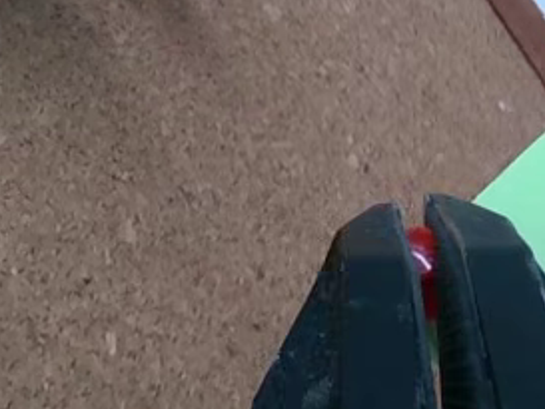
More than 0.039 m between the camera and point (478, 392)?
yes

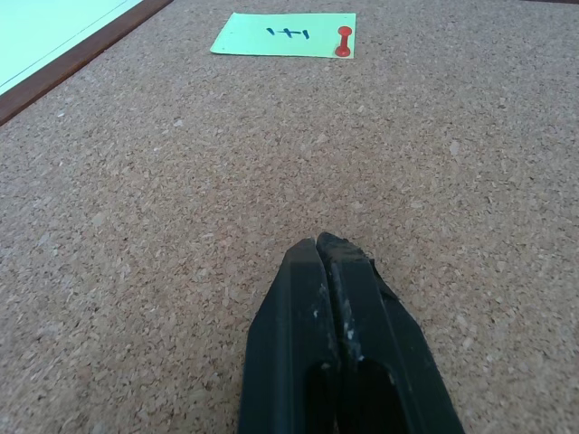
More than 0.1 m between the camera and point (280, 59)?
yes

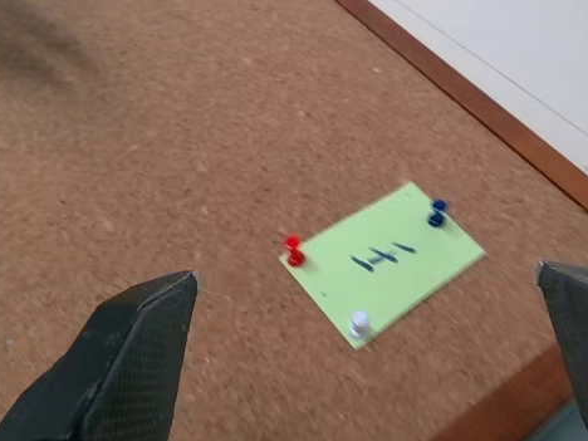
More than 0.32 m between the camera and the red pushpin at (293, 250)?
no

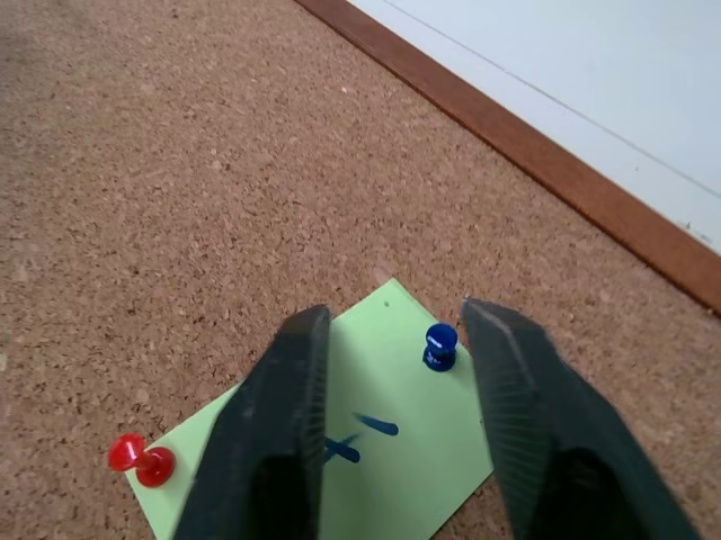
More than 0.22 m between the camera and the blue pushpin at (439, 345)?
no

